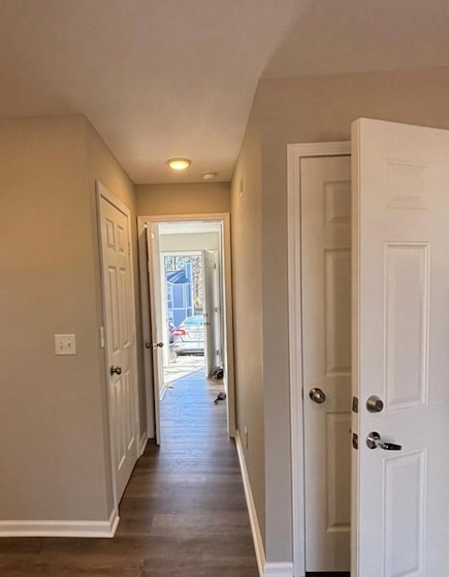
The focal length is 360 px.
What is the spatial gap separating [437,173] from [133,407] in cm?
265

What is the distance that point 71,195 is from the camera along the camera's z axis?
2.01m

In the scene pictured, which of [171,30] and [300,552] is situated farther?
[300,552]

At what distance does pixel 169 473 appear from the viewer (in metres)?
2.81

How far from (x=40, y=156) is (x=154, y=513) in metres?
2.30

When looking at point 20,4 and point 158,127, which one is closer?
point 20,4

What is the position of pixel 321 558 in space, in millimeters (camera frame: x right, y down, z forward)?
(476, 1350, 1786)

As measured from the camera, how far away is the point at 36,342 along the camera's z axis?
200cm

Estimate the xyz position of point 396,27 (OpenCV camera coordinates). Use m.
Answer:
(0.65, -0.99, 1.53)

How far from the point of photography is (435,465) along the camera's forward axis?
1529 mm

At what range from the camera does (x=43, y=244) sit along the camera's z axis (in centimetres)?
200

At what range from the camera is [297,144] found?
1.76m

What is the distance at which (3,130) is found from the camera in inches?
78.0

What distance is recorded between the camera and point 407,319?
57.8 inches

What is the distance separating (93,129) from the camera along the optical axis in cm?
217

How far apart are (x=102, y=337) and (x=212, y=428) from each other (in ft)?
6.94

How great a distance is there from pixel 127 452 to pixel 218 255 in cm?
323

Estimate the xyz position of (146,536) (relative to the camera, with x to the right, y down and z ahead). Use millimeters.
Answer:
(-471, 1472, 2033)

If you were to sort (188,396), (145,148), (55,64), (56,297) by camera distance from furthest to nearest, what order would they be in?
(188,396) → (145,148) → (56,297) → (55,64)

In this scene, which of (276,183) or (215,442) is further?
(215,442)

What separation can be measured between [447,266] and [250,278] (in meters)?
1.01

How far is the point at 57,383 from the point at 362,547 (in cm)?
169

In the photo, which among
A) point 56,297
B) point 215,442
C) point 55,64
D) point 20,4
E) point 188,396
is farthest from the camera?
point 188,396
